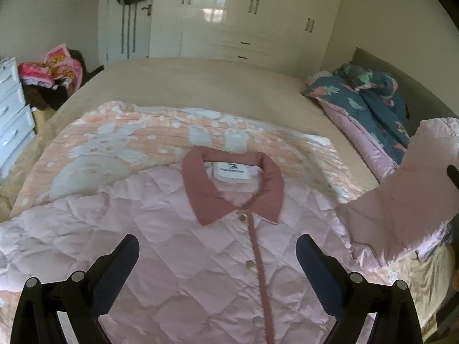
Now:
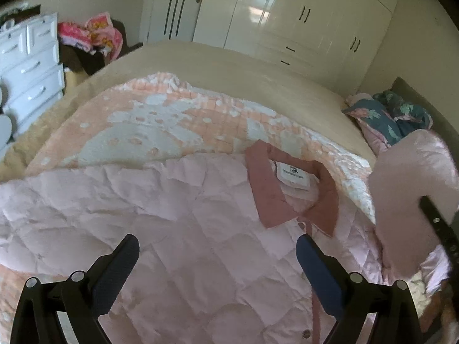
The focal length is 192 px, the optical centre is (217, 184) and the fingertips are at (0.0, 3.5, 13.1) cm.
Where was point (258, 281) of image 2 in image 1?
[199, 274]
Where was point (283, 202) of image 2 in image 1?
[219, 199]
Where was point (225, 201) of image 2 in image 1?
[163, 208]
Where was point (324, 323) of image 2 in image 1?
[275, 308]
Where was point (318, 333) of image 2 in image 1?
[271, 319]
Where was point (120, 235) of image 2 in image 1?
[83, 249]
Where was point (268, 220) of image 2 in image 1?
[203, 218]
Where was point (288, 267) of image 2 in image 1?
[228, 258]
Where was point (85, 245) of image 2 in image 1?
[59, 261]
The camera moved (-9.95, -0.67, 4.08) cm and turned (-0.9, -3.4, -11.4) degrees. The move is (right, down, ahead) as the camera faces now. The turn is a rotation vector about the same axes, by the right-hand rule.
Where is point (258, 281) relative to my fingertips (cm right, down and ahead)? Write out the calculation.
Same point in image 1: (199, 274)
Lens distortion: too large to triangulate
Estimated depth: about 24.2 cm
Right of the camera: about 5.9 cm
Down from the camera: about 13.6 cm
Offset = (right, down, depth) - fingertips = (5.9, 13.6, 24.2) - (0.0, 3.5, 13.1) = (5.9, 10.1, 11.1) cm
Is that point where the fingertips would close? no
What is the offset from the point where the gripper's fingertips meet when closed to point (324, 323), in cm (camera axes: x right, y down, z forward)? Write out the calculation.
Same point in image 1: (275, 308)
Lens distortion: too large to triangulate
Estimated depth: about 20.9 cm
Right of the camera: about 17.1 cm
Down from the camera: about 22.0 cm
Offset = (right, down, depth) - fingertips = (17.1, 22.0, 20.9) - (0.0, 3.5, 13.1) = (17.1, 18.5, 7.8) cm
Is that point where the fingertips would close? no
